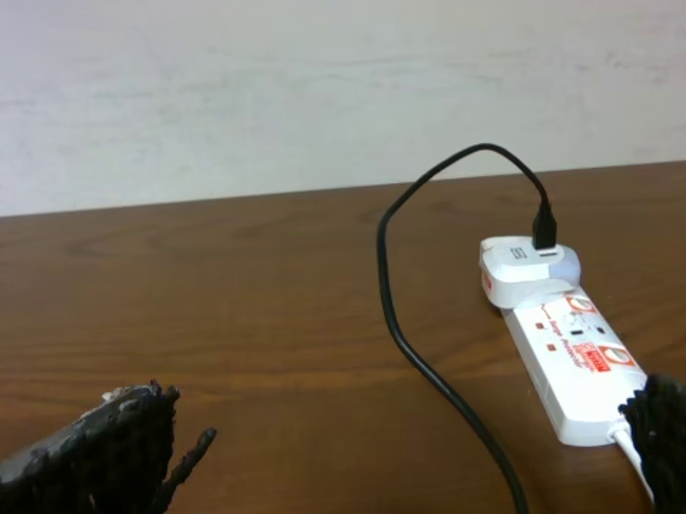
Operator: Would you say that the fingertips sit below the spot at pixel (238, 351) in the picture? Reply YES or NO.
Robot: YES.
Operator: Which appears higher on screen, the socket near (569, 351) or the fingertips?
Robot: The socket near (569, 351) is higher in the photo.
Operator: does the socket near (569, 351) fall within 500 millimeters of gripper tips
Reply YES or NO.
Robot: YES
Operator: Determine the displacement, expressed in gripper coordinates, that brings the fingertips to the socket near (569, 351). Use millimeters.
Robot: The TCP reaches the socket near (569, 351) after a tool-frame translation of 116 millimeters to the right, 114 millimeters down and 182 millimeters forward.
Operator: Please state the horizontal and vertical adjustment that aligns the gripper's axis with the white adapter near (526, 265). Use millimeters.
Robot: Shift 97 millimeters to the right and 77 millimeters down.
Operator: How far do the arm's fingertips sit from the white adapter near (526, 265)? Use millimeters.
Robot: Distance is 267 millimeters.
